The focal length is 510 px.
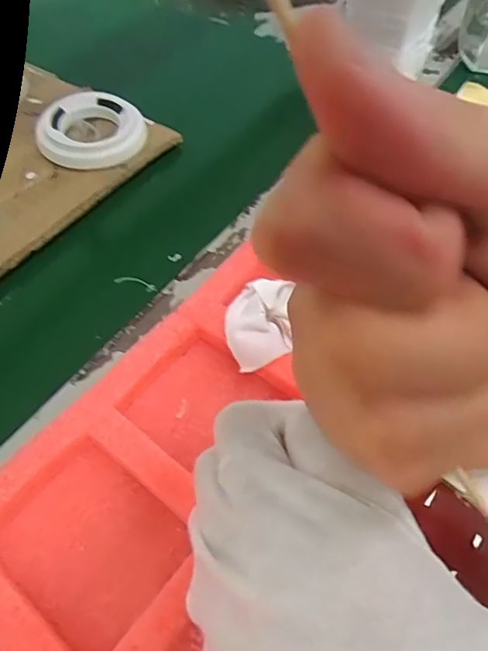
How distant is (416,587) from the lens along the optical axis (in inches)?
4.53

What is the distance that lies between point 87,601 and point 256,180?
81.9 centimetres

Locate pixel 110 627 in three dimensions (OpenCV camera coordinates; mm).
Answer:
(-47, 106, 177)

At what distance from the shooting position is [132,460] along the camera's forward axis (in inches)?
7.95

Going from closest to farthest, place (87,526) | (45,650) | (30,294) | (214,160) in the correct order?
(45,650) < (87,526) < (30,294) < (214,160)

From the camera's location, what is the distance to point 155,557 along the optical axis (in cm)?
19.3

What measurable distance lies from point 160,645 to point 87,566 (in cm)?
4.3

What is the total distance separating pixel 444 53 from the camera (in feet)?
1.387

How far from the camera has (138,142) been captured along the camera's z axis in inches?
13.46

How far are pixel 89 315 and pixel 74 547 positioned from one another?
0.282 meters

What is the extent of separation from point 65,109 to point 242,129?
52.7 cm

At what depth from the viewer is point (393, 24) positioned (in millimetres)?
290

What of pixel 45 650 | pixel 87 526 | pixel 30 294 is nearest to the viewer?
pixel 45 650

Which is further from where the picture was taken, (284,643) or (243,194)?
(243,194)

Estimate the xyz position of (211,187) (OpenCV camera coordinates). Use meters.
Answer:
(-0.059, -0.254, 0.929)

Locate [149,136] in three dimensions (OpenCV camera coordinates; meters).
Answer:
(-0.066, -0.131, 0.351)

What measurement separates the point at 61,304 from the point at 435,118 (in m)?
0.406

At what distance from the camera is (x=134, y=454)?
0.203 m

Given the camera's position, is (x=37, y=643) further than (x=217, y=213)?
No

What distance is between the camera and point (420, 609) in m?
0.113

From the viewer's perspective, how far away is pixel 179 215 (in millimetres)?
973

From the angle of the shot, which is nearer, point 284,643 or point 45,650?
point 284,643
